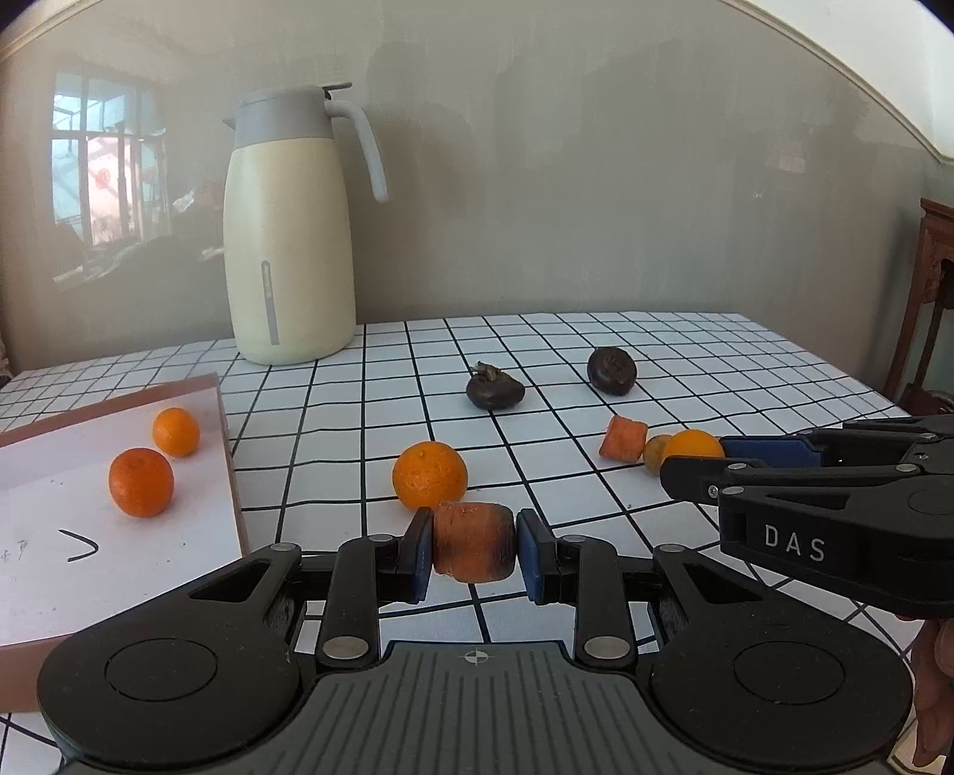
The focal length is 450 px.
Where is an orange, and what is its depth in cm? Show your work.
Location: (429, 474)
Endpoints: (394, 486), (464, 463)
Apparent size = √((464 - 394)² + (486 - 463)²) = 74 px
True size ≈ 3.8 cm
Distance from the camera = focal length · true size / apparent size = 450 · 3.8 / 74 = 23.1 cm
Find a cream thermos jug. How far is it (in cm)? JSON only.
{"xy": [286, 229], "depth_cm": 35.1}
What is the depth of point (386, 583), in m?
0.097
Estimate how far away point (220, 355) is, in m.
0.434
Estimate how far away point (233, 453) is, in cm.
28.0
